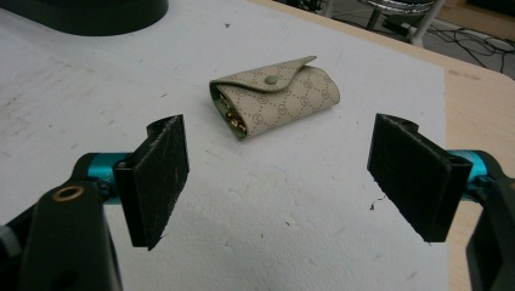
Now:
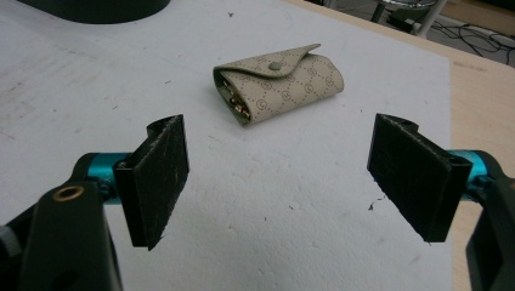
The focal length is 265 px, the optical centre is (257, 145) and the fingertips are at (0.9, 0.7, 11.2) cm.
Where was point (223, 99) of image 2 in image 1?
[219, 113]
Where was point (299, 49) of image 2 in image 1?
[295, 61]
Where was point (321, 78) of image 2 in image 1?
[317, 91]
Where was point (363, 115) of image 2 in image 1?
[359, 127]
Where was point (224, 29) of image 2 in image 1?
[220, 40]
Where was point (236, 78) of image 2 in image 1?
[232, 92]
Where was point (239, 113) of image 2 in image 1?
[236, 127]
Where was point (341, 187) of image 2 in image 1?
[338, 201]
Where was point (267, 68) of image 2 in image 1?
[263, 82]
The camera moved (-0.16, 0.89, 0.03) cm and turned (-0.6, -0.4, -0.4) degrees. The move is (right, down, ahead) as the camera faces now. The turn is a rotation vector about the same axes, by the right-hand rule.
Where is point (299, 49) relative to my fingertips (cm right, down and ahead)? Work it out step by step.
In image 1: (295, 61)
Lens distortion: small
With the camera's turn undone = (295, 61) rotated by (0.6, 0.4, 0.4) degrees = (298, 58)
Shift in y = 58 - 49 = 9 px, too small to triangulate
Depth ≈ 24.4 cm
Right of the camera = (x - centre x) * depth / focal length = (299 - 257) * 24.4 / 265 = 3.9 cm
Down from the camera = (y - centre y) * depth / focal length = (49 - 145) * 24.4 / 265 = -8.8 cm
From the fingertips = (right, down, depth) - fingertips = (3.9, -8.8, 24.4) - (0.9, 0.7, 11.2) = (3.0, -9.5, 13.2) cm
Between the fingers? no
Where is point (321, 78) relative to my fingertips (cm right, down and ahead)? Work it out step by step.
In image 1: (317, 91)
Lens distortion: small
With the camera's turn undone = (317, 91) rotated by (0.6, 0.4, 0.4) degrees = (319, 88)
Shift in y = 88 - 78 = 10 px
Pixels from centre = 88 - 145 = -57 px
Depth = (focal length * move down - pixels from centre * move ahead) / shift = (265 * 0.89 - (-57) * 0.03) / 10 = (235.85 - (-1.71)) / 10 = 237.56 / 10 = 23.8 cm
Right of the camera = (x - centre x) * depth / focal length = (321 - 257) * 23.8 / 265 = 5.7 cm
Down from the camera = (y - centre y) * depth / focal length = (78 - 145) * 23.8 / 265 = -6.0 cm
From the fingertips = (right, down, depth) - fingertips = (5.7, -6.0, 23.8) - (0.9, 0.7, 11.2) = (4.8, -6.7, 12.6) cm
Between the fingers? no
